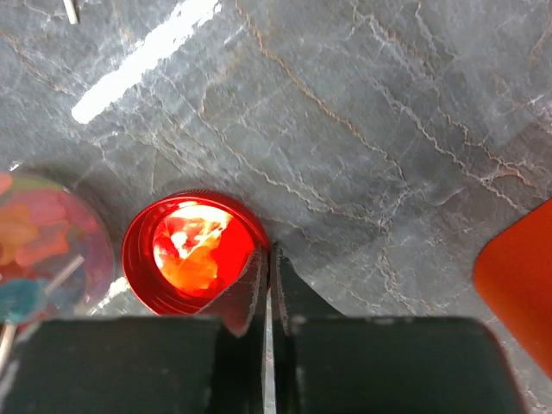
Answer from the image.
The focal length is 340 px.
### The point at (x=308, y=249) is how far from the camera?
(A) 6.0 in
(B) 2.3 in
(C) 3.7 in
A

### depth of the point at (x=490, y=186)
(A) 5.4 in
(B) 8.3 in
A

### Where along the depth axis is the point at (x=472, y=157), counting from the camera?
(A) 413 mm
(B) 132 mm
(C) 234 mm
B

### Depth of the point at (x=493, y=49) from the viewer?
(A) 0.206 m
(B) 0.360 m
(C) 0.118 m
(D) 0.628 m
C

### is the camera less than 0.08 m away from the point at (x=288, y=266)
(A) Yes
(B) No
B

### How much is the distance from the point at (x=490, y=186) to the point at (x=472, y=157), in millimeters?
15 mm.

